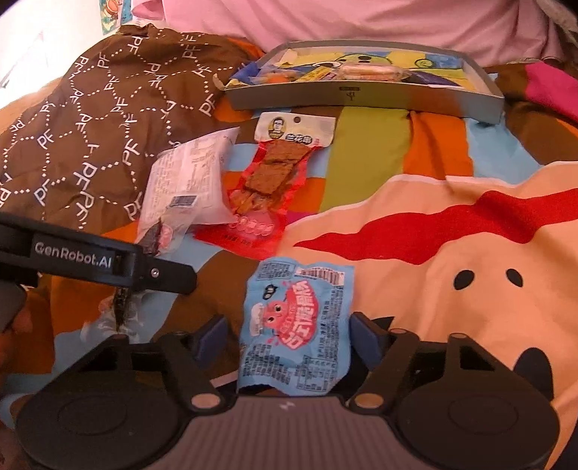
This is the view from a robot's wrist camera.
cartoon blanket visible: true
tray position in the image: [360, 96]
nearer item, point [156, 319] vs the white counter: can't see any white counter
